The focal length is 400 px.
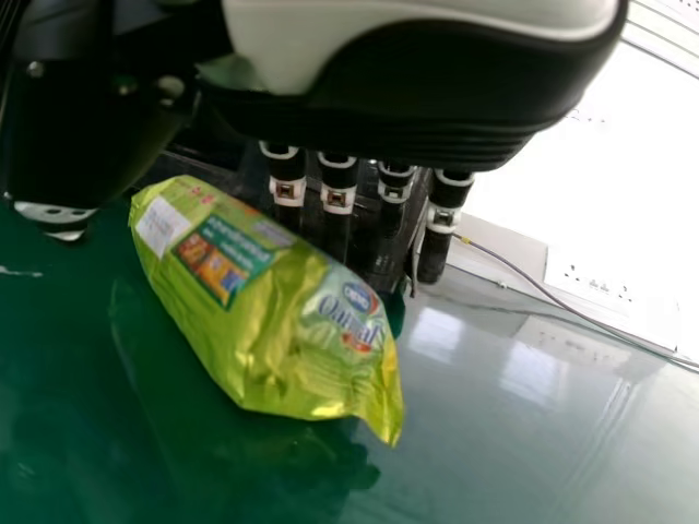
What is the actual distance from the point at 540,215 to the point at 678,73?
44.0cm

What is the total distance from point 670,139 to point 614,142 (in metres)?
0.132

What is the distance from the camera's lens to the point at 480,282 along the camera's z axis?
641 millimetres

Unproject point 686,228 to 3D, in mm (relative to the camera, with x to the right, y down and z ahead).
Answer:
(646, -16, 636)

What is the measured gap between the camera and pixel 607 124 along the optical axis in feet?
2.165

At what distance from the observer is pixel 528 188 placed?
70.0cm

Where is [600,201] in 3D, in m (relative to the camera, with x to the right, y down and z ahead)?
(0.448, -0.067, 0.676)

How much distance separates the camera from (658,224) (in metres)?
0.652

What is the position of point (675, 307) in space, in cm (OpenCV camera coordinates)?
(59.2, 13.4, 60.7)

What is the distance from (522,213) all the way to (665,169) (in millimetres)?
322

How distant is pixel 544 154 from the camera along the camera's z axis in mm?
691

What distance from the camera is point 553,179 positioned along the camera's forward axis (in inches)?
27.20

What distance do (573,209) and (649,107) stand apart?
0.268 metres

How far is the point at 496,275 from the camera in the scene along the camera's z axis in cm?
64.6

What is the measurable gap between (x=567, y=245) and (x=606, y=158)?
186 millimetres

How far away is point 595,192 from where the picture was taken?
67.7cm

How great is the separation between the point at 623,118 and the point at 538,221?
0.271 m

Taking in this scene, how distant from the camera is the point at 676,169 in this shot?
0.635m
